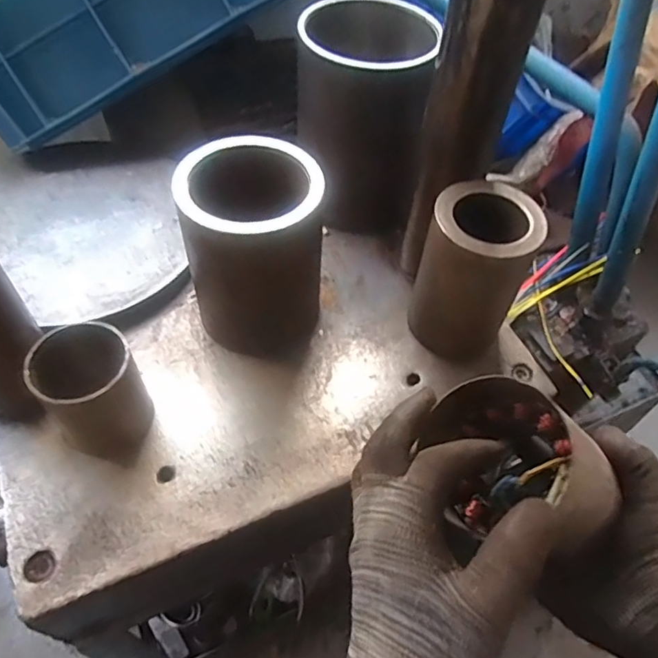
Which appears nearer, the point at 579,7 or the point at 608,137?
the point at 608,137

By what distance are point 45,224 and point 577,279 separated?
575mm

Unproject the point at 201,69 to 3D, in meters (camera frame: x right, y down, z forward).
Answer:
(-0.173, -0.352, 0.766)

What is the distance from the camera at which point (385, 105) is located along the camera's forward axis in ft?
1.657

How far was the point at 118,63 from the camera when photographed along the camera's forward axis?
0.581 m

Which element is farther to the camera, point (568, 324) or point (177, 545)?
point (568, 324)

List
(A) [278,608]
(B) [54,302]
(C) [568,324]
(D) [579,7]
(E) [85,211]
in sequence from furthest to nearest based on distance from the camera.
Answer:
(D) [579,7] → (A) [278,608] → (C) [568,324] → (E) [85,211] → (B) [54,302]

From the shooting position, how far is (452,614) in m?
0.248

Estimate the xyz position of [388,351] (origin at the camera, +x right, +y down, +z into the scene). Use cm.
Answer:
(5.6, 2.2, 51.3)

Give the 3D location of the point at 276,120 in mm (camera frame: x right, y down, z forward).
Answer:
(-68, -273, 735)

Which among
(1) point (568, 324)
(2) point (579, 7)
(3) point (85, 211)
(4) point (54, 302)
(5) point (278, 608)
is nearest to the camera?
(4) point (54, 302)

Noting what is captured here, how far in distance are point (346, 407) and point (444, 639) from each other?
0.804 feet

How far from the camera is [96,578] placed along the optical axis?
0.387m

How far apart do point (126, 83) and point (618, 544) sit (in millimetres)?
613

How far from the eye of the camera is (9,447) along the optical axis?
1.450 feet

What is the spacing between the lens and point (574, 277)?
2.060ft

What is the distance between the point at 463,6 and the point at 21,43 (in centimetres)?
43.2

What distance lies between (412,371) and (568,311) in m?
0.270

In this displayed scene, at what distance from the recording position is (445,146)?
46.3cm

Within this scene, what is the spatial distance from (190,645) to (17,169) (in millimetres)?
625

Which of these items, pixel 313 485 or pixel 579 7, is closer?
pixel 313 485

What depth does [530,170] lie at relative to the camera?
0.707 m

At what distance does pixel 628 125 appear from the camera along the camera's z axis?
1.864ft
